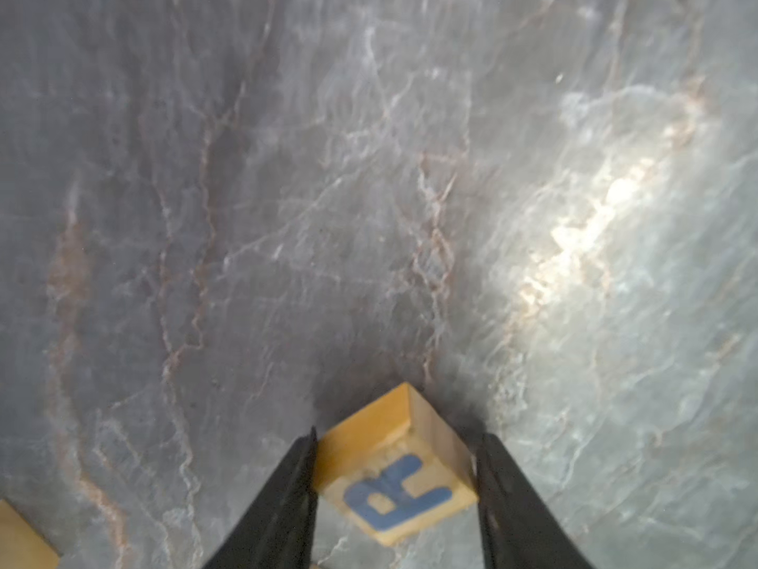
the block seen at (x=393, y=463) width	3 centimetres
